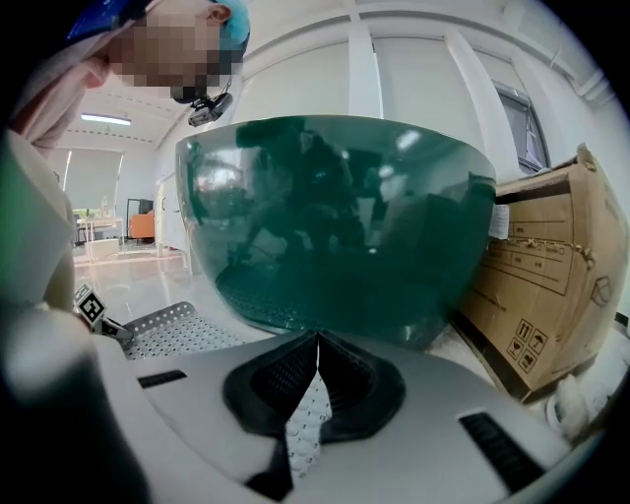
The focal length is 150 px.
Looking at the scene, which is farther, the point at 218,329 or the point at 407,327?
the point at 218,329

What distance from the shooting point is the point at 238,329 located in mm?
412

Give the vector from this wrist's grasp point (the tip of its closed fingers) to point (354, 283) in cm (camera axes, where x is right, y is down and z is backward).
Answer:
(8.5, 0.2, -19.4)

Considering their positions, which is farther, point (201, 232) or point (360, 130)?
point (201, 232)

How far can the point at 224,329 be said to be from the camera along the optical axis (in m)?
0.398

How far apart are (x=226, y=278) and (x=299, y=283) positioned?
24.2cm

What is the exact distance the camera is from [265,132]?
0.235 meters

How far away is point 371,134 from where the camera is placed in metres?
0.208

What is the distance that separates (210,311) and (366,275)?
0.563 meters

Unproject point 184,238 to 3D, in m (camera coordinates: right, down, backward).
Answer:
(-0.890, -0.117, -0.811)

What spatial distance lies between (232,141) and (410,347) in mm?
691

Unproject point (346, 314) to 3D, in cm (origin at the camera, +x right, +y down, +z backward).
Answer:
(6.7, 13.6, -33.1)

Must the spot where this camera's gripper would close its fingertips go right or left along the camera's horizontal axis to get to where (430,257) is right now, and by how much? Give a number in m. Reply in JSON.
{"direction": "right", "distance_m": 0.233}

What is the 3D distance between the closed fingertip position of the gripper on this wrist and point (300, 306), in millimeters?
261

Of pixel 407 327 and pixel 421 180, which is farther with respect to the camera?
pixel 407 327

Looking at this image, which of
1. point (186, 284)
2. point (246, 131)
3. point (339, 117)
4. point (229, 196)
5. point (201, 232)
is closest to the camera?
point (339, 117)

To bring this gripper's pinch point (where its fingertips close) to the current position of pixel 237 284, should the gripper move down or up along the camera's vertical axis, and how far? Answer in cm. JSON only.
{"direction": "down", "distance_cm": 3.0}

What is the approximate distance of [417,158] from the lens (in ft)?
0.681

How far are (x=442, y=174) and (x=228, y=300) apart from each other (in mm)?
652

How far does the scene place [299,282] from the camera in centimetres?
33.1

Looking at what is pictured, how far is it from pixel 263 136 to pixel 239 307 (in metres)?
0.469

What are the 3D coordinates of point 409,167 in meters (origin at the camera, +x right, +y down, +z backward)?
(0.163, -0.155, -0.216)

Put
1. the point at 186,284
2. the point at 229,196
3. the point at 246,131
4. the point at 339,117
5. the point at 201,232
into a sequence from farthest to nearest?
1. the point at 186,284
2. the point at 201,232
3. the point at 229,196
4. the point at 246,131
5. the point at 339,117

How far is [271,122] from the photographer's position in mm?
225

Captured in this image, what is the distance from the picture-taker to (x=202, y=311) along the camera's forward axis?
1.533 ft

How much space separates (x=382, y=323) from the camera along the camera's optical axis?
32.2 centimetres

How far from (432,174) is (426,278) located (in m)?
0.204
